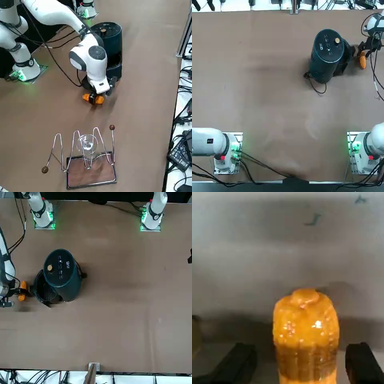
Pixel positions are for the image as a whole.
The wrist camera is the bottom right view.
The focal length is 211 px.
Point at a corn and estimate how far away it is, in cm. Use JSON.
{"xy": [305, 345], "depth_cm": 12.9}
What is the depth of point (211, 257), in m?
0.168
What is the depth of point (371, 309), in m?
0.164
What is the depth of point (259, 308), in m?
0.177
